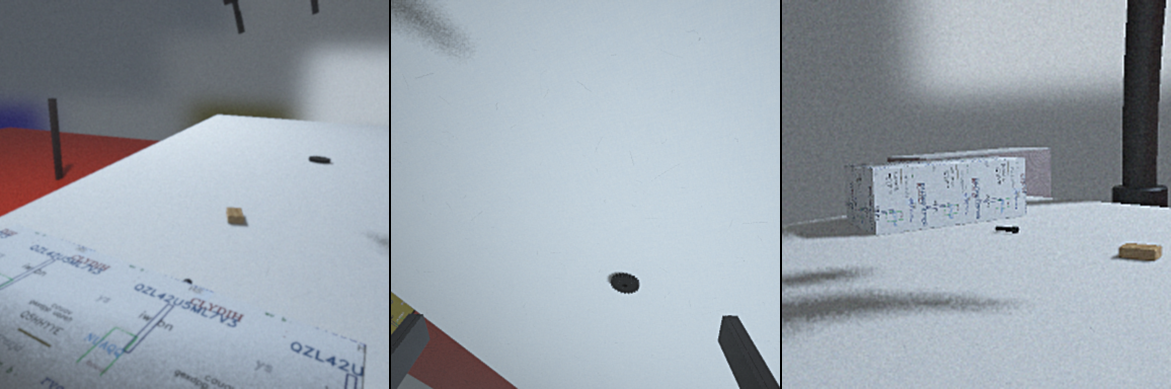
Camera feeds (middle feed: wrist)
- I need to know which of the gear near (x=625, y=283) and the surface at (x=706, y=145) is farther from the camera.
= gear near (x=625, y=283)
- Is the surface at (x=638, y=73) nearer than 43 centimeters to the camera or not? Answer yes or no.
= Yes.
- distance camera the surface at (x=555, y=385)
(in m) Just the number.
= 0.95
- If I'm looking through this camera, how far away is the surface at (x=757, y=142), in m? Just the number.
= 0.31
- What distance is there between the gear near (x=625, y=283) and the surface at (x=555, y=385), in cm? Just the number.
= 67
